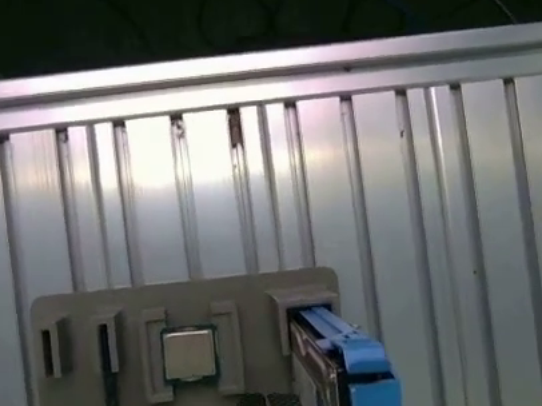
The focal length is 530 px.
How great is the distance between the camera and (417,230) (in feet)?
1.262

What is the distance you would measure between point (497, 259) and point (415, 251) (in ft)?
0.193

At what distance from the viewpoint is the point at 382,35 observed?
1.257 m

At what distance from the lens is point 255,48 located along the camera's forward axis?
1.216 m

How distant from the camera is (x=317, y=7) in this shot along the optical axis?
1.237 meters

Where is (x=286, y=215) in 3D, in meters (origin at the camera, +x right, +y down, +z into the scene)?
(0.010, 0.009, 0.371)

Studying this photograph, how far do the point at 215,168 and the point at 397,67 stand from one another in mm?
151

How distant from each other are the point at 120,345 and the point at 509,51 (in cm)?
34.3

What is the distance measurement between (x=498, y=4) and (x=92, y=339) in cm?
129.2

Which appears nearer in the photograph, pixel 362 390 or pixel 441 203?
pixel 362 390

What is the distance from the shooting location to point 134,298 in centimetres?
34.7

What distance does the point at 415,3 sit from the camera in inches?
50.03

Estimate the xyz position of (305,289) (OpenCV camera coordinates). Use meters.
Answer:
(0.022, 0.058, 0.359)

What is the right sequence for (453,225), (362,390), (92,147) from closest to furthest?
1. (362,390)
2. (92,147)
3. (453,225)

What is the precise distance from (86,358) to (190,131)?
168 millimetres

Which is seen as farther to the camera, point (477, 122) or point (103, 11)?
point (103, 11)

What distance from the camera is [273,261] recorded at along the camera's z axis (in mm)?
368

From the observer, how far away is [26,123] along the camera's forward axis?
1.160 feet

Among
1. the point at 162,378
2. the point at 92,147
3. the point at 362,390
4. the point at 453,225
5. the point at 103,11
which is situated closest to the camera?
the point at 362,390

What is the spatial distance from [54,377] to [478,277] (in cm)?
30.3

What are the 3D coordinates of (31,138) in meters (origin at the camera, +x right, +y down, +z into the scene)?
(-0.165, -0.045, 0.353)

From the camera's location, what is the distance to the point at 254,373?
352 millimetres

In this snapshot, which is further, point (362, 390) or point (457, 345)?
point (457, 345)
